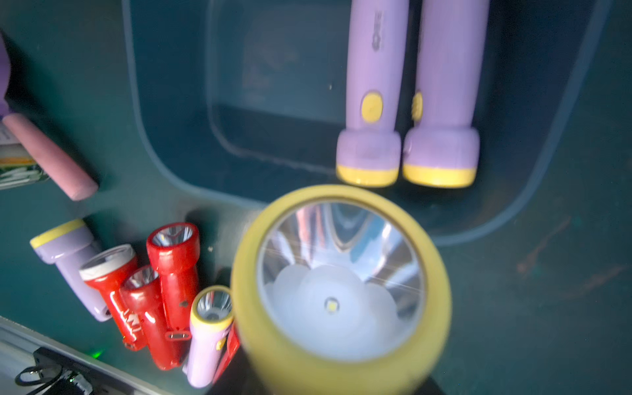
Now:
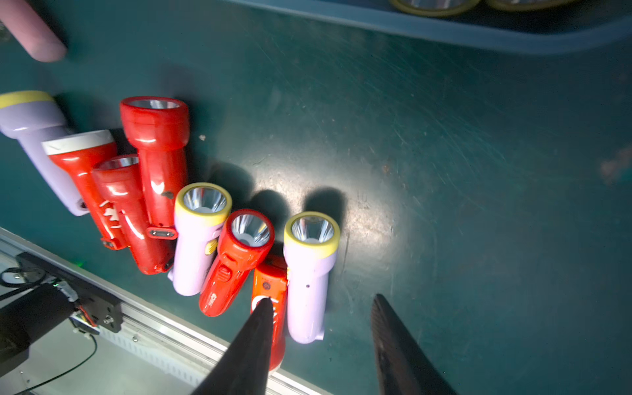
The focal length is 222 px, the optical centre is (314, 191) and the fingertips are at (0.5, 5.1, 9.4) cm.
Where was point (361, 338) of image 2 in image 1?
out of view
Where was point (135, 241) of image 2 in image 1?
[154, 343]
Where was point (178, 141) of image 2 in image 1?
[191, 261]
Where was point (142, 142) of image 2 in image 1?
[164, 268]
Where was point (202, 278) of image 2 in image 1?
[213, 370]
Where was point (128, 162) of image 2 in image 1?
[149, 275]
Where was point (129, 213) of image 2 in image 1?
[149, 320]
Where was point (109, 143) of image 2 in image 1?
[131, 259]
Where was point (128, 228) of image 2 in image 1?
[148, 332]
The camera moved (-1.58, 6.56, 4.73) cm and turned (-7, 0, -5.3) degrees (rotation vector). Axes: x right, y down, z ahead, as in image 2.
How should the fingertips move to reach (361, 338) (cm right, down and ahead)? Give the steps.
Same point in image 1: out of view, so can't triangulate
Estimated depth ≈ 24.2 cm
Right of the camera ≈ 5.2 cm
Down from the camera ≈ 15.1 cm
Offset = (right, down, depth) - fingertips = (5.2, 15.1, 24.2) - (0.5, 5.1, 9.4) = (4.7, 10.0, 14.8) cm
Is that point where the fingertips would close? no
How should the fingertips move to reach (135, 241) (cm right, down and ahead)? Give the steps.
Same point in image 1: (154, 343)
Lens distortion: small, but non-square pixels can throw off triangulation
Estimated depth ≈ 22.3 cm
Right of the camera ≈ -18.0 cm
Down from the camera ≈ 4.8 cm
Offset = (right, down, depth) - fingertips = (-18.0, 4.8, 22.3) - (0.5, 5.1, 9.4) = (-18.5, -0.3, 12.9) cm
Is that point where the fingertips would close? no
